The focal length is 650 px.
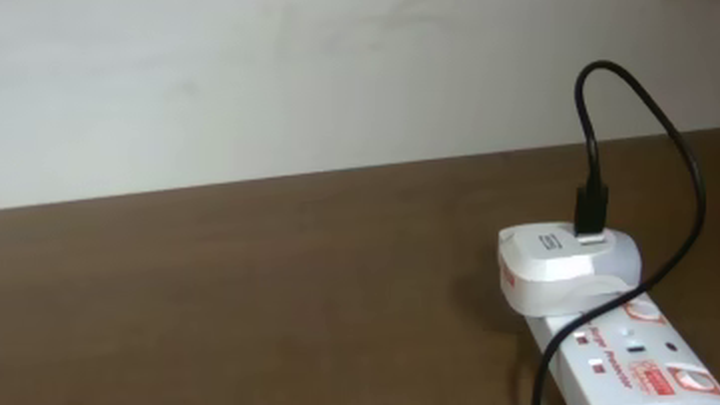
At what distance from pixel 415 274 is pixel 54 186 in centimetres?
37.3

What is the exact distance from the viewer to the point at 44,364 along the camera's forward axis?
38.7cm

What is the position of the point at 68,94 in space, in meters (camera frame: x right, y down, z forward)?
(-0.265, -0.098, 0.569)

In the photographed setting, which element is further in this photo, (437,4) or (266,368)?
(437,4)

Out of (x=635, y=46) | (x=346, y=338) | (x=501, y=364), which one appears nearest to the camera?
(x=501, y=364)

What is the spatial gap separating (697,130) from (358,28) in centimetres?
32.7

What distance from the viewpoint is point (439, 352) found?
0.376 meters

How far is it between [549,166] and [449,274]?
19.5cm

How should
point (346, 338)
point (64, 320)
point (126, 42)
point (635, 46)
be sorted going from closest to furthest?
point (346, 338)
point (64, 320)
point (126, 42)
point (635, 46)

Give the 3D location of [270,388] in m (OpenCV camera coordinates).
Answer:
(-0.051, 0.105, 0.357)

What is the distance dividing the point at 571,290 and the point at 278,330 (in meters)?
0.174

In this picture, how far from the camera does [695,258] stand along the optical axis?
17.59 inches

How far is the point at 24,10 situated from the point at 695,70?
23.19 inches

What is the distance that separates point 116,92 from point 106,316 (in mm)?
232

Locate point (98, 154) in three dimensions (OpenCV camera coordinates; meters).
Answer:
(-0.249, -0.046, 0.595)

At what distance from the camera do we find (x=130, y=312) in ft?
1.425

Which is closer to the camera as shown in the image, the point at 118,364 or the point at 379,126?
the point at 118,364

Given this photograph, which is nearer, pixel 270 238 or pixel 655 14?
pixel 270 238

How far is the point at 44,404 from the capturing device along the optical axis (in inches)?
13.96

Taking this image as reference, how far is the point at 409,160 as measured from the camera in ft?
2.065

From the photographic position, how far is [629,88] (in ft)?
2.028

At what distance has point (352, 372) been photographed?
366 millimetres

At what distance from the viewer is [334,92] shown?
23.41 inches
